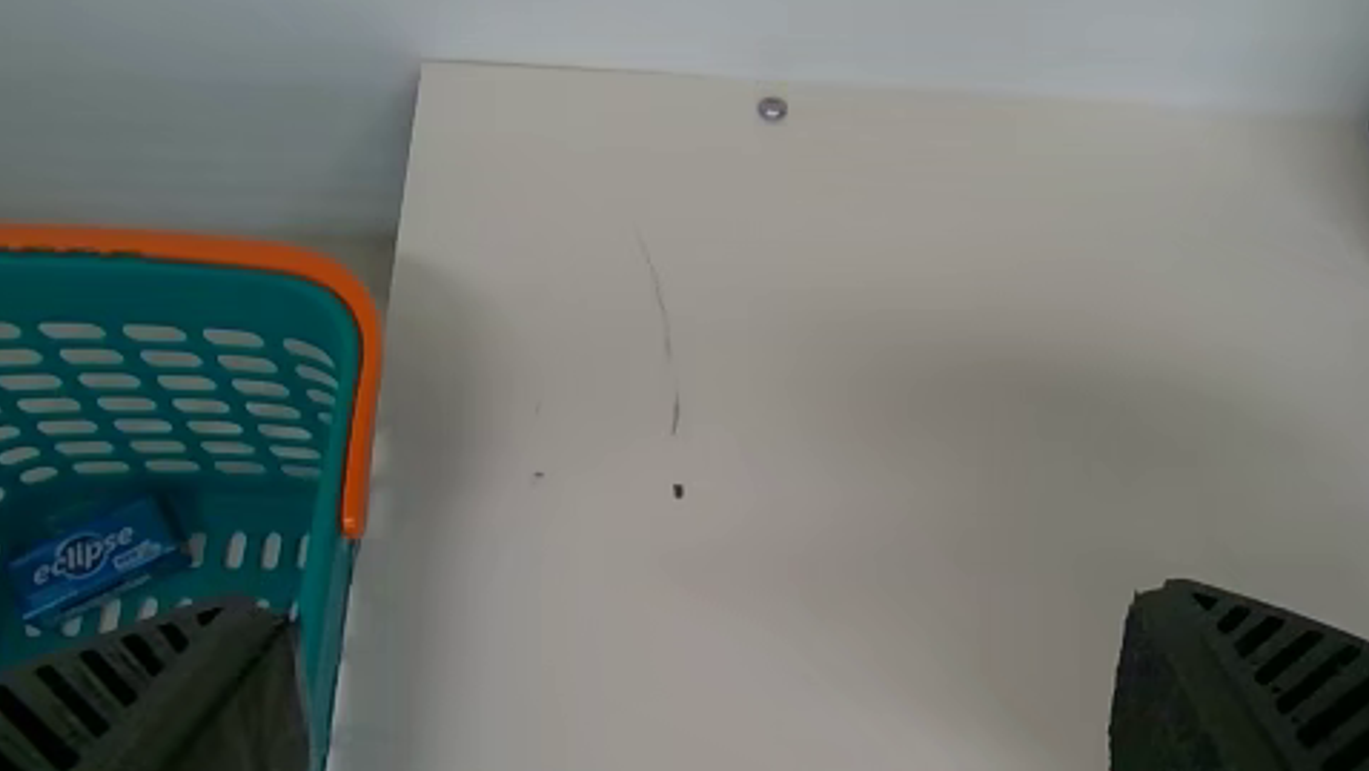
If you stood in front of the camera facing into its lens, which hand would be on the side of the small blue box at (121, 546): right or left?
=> Right
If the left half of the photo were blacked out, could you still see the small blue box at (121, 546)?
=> No
